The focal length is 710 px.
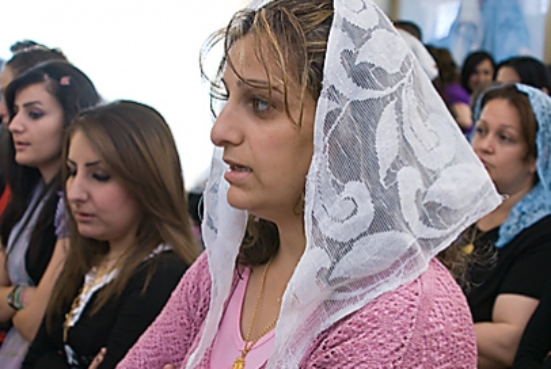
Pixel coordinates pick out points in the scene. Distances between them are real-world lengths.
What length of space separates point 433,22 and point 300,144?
269cm

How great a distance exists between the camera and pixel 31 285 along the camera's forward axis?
1621 mm

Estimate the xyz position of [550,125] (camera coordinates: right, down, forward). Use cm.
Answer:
(70, -15, 182)

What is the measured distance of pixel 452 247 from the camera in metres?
1.11

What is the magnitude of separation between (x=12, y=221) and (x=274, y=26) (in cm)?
114

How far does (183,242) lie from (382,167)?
0.67 meters

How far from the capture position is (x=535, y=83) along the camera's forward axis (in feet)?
9.55

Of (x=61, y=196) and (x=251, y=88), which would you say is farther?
(x=61, y=196)

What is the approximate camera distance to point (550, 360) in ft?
4.46

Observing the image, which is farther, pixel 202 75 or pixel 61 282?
pixel 61 282

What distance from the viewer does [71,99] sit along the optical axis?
65.9 inches

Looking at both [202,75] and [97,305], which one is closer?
[202,75]

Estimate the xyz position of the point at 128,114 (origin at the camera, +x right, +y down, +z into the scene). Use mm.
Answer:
(-286, -135, 1388)

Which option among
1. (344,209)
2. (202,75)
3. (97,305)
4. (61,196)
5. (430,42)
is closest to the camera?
(344,209)

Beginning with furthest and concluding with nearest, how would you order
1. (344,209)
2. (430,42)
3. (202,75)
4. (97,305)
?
(430,42), (97,305), (202,75), (344,209)

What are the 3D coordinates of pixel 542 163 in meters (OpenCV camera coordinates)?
(0.67, -0.05, 1.78)

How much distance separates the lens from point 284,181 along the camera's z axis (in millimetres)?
798

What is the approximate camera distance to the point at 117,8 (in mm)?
1781

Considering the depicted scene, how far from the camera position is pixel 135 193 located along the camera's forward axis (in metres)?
1.35

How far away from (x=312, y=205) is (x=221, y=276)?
229 millimetres

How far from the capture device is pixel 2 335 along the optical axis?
166cm

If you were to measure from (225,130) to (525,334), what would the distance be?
0.96 meters

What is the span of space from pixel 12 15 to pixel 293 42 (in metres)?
1.06
